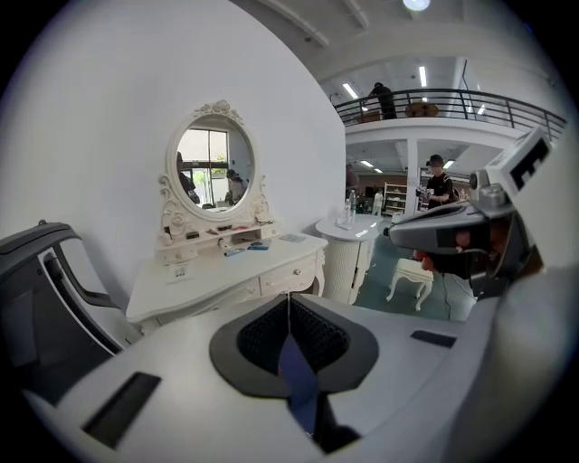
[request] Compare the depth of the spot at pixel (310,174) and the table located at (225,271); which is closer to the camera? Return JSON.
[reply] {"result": "table located at (225,271)"}
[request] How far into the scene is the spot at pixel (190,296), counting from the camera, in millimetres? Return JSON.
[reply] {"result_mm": 353}
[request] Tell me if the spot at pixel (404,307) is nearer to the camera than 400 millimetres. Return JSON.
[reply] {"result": false}
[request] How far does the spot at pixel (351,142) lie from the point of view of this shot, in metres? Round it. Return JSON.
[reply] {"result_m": 2.84}
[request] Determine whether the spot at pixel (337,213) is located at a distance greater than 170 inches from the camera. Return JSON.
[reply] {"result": false}
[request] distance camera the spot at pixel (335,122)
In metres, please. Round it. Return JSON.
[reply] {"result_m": 1.40}
